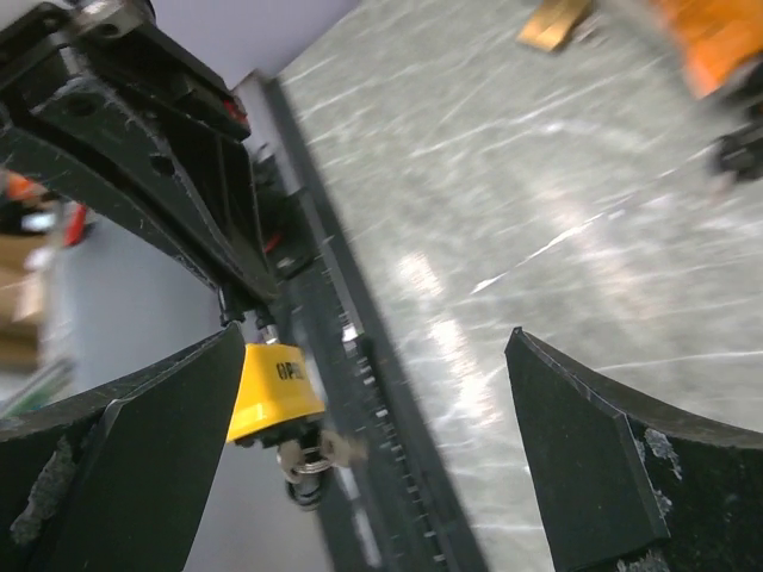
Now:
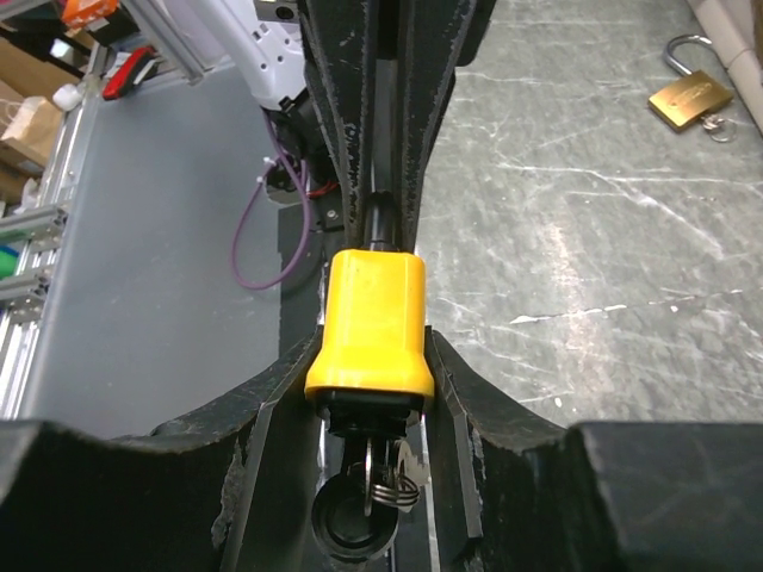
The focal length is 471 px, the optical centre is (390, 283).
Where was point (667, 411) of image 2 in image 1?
[645, 315]
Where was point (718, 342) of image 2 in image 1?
[667, 228]
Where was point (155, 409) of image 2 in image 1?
hidden
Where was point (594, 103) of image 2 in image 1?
[474, 62]
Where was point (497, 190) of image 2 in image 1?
[420, 177]
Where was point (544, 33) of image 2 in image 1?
[409, 22]
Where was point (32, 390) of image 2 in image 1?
hidden
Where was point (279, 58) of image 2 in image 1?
hidden
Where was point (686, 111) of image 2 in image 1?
[555, 32]
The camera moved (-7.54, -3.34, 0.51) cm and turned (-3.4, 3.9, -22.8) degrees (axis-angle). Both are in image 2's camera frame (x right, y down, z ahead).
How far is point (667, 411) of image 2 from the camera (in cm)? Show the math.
In image 1: (645, 315)
Lens distortion: small
Corrected for the turn = (645, 315) rotated by (3.4, -3.9, 22.8) degrees = (579, 373)
Parallax in x = 579 - 667 = -88 px
Pixels from centre = 579 - 390 = 189 px
Depth = (focal length * move right - pixels from centre * move ahead) / parallax = (471 * (-7.54) - 189 * 0.51) / (-88) = (-3551.34 - 96.39) / (-88) = -3647.73 / (-88) = 41.5 cm
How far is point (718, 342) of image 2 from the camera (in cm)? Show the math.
In image 1: (667, 228)
Lens distortion: small
Corrected for the turn = (667, 228) rotated by (3.4, -3.9, 22.8) degrees = (632, 305)
Parallax in x = 632 - 718 = -86 px
Pixels from centre = 632 - 390 = 242 px
Depth = (focal length * move right - pixels from centre * move ahead) / parallax = (471 * (-7.54) - 242 * 0.51) / (-86) = (-3551.34 - 123.42) / (-86) = -3674.76 / (-86) = 42.7 cm
